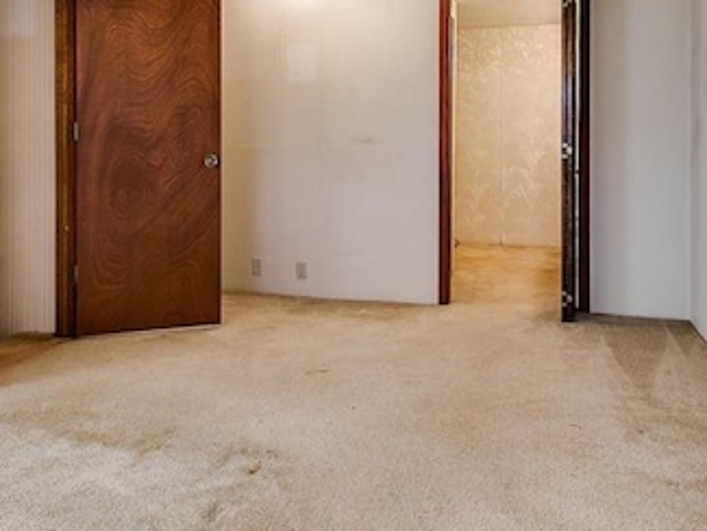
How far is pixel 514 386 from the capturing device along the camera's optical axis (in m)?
3.25

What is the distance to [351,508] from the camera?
215cm

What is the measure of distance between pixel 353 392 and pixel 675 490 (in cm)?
123

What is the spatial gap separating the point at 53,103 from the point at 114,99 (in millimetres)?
318

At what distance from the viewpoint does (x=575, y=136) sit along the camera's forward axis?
14.3ft

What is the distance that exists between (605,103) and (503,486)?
2937mm

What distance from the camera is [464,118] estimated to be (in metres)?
7.61

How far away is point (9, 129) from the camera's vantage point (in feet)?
12.2

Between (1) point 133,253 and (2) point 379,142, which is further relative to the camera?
(2) point 379,142

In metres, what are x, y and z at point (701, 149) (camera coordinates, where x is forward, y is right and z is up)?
(4.04, 1.82, 0.63)

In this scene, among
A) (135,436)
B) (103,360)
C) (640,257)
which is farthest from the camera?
(640,257)

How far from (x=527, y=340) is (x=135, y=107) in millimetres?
2377

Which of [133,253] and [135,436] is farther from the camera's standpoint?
[133,253]

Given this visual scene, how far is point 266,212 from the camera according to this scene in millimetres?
5086

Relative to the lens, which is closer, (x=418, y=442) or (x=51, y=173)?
(x=418, y=442)

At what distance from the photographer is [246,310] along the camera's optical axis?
15.0 feet

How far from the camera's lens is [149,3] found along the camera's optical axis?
370 cm

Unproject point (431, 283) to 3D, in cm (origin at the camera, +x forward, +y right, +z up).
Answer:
(483, 48, -10)

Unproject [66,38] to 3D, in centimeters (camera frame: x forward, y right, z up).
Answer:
(359, -148, 117)

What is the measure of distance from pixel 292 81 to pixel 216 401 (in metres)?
2.65

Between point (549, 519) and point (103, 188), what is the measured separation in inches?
104

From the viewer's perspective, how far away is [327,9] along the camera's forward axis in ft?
15.7

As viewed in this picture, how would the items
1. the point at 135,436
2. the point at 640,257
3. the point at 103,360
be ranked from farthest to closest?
1. the point at 640,257
2. the point at 103,360
3. the point at 135,436
